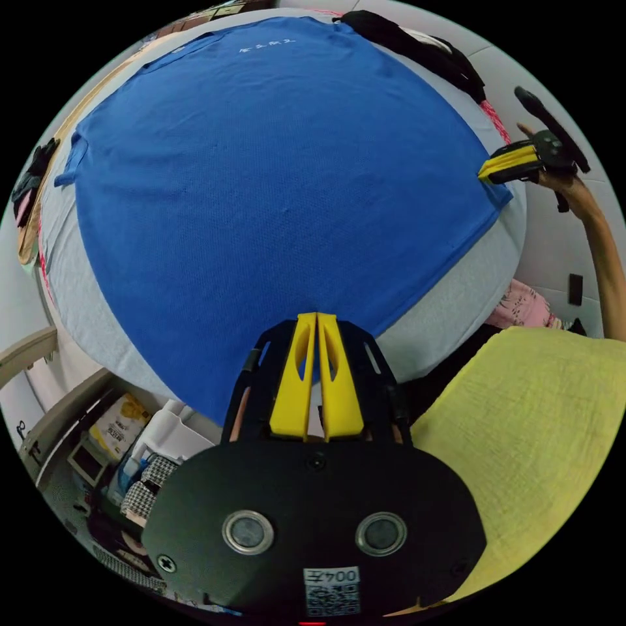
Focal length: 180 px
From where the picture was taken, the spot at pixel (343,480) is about 40 millimetres away.
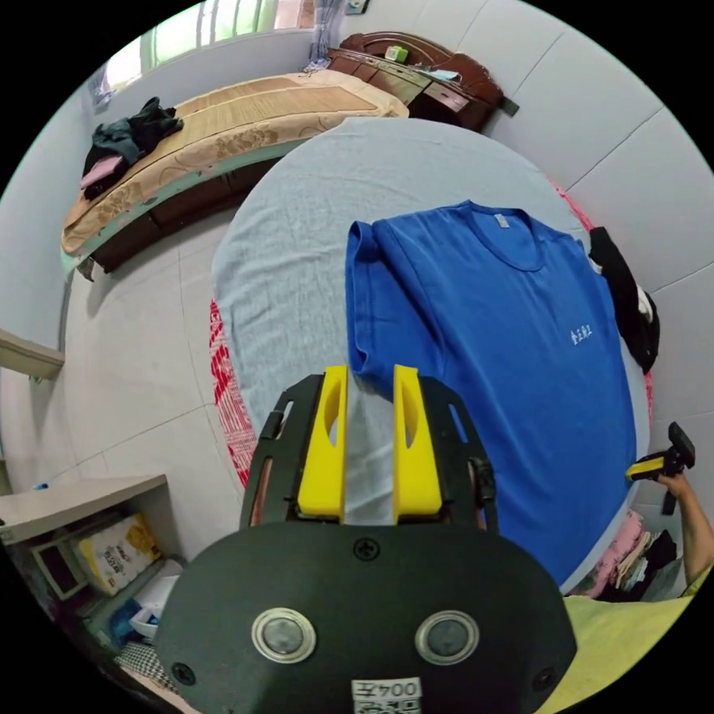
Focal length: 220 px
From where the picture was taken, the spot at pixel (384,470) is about 229 millimetres away.
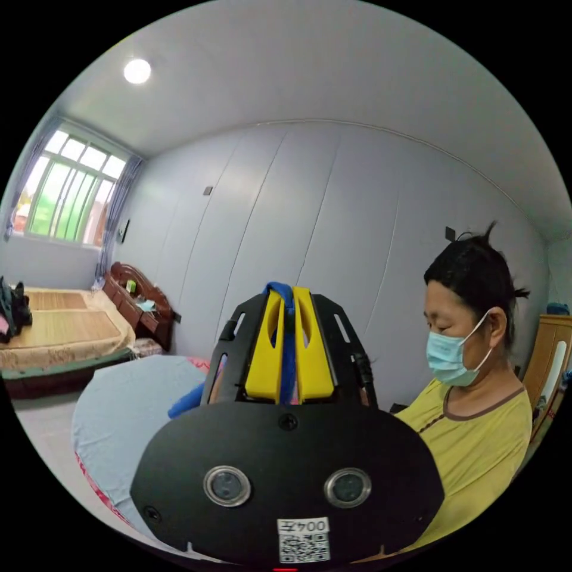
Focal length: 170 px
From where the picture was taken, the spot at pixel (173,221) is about 1576 millimetres away.
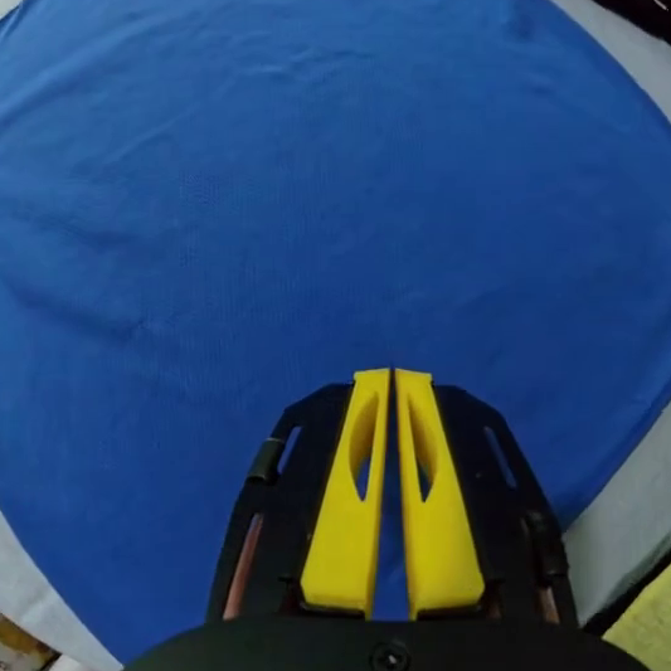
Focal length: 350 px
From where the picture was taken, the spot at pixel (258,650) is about 42 millimetres away.
